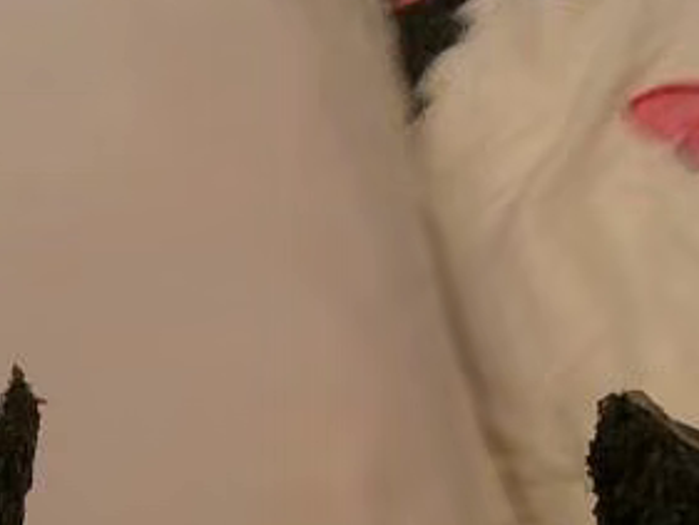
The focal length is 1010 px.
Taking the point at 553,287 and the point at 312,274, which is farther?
the point at 553,287

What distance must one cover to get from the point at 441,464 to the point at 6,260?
0.565ft

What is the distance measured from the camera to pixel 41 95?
1.338ft

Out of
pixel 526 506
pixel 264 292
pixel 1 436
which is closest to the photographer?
pixel 1 436

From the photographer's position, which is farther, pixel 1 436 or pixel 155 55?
pixel 155 55

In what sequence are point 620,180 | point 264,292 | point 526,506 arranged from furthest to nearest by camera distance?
point 620,180, point 526,506, point 264,292

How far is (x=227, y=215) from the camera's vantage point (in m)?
0.383

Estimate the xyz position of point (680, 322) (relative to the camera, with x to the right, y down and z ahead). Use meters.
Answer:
(0.148, 0.027, 0.475)

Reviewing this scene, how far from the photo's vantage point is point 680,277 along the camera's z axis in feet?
1.622

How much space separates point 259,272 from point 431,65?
0.280 metres

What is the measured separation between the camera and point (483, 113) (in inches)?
22.61

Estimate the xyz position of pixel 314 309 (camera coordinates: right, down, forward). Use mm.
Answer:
(-13, 17, 364)

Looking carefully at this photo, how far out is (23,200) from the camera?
376 mm

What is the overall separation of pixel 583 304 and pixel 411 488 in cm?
18.0

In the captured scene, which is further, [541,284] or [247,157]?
[541,284]

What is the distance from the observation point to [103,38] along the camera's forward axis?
1.420 feet

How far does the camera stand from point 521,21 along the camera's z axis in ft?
2.057

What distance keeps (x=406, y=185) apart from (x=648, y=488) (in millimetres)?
362

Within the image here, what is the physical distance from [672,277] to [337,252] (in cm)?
19.0

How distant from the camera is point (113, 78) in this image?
41.8 cm

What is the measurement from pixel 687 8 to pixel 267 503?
1.500ft

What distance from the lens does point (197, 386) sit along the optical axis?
33.7cm

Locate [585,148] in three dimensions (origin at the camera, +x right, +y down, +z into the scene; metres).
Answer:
(0.123, -0.060, 0.556)
